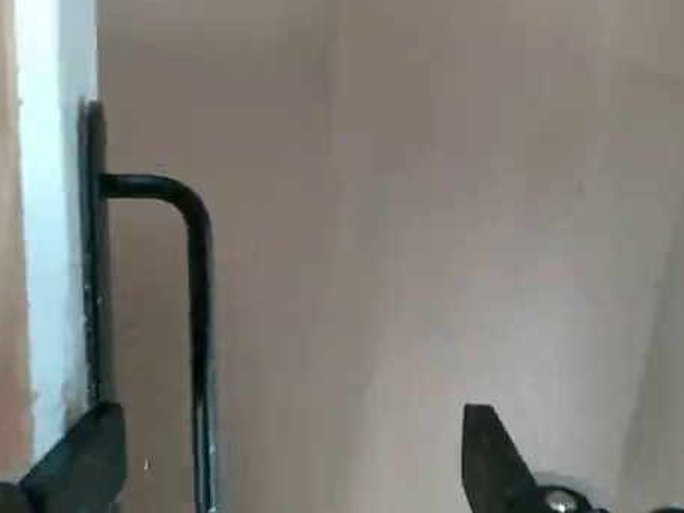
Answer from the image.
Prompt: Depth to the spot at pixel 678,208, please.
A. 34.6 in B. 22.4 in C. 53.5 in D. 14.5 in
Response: D

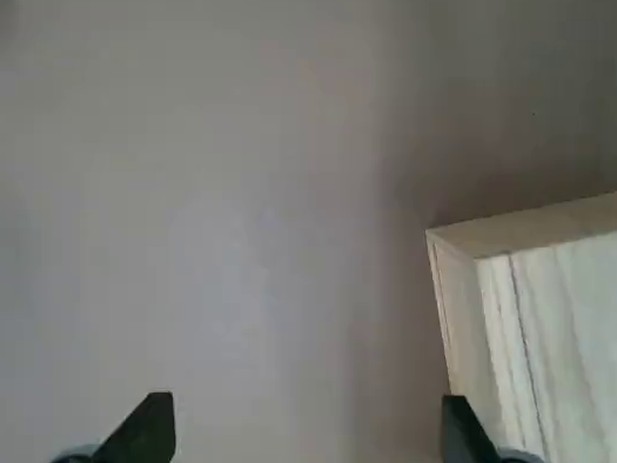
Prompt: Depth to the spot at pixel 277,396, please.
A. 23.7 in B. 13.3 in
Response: A

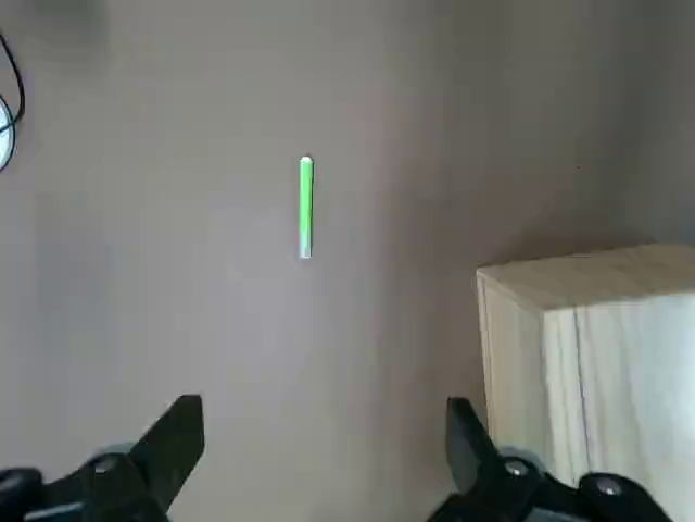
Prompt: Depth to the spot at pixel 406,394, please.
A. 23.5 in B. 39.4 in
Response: A

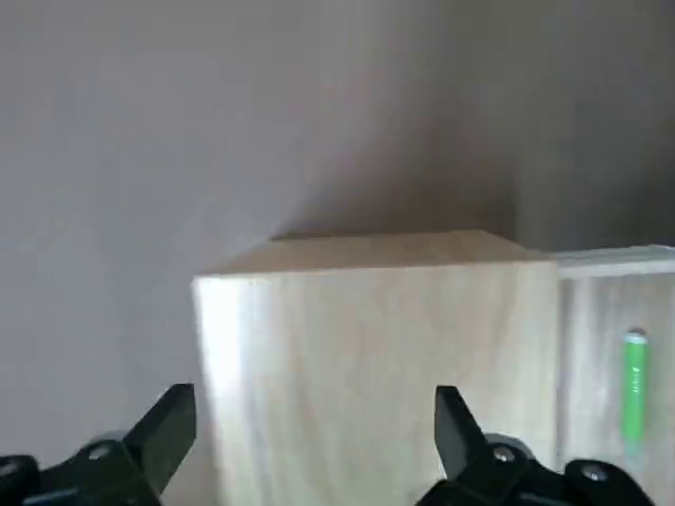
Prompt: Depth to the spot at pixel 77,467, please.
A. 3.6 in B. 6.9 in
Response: A

